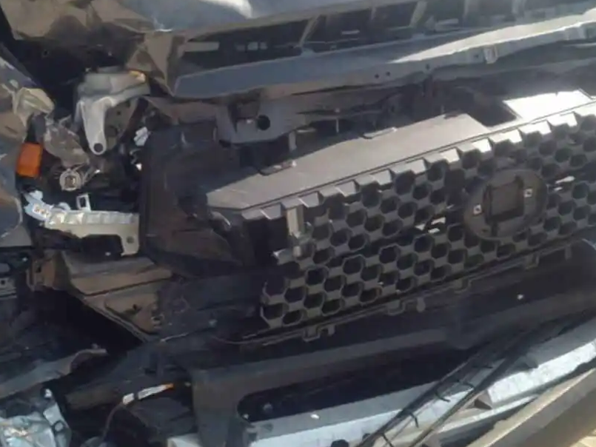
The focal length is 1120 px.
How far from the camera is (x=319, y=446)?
2204 mm

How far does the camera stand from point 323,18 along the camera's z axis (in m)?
2.42

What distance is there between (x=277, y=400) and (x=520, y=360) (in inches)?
22.2

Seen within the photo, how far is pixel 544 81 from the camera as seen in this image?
2.67m

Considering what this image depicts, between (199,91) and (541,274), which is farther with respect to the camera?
(541,274)

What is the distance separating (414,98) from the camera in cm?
252

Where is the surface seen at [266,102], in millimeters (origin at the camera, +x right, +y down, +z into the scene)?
(-67, -251, 2314)

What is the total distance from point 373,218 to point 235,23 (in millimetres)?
484

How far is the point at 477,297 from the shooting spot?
2.57m

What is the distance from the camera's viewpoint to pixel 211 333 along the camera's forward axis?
228cm

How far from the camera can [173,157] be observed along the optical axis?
228cm

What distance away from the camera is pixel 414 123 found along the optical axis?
244 centimetres

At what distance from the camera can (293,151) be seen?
2343 millimetres

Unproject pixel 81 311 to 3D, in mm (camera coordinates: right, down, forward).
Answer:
(-484, 198, 2472)

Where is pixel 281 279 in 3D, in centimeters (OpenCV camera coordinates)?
(-3, 11, 220)

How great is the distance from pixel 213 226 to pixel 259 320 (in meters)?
0.21

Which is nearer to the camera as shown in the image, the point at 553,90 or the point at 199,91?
the point at 199,91

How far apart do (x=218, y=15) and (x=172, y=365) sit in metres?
0.72

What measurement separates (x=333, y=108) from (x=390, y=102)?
154mm

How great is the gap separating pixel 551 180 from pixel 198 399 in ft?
3.11
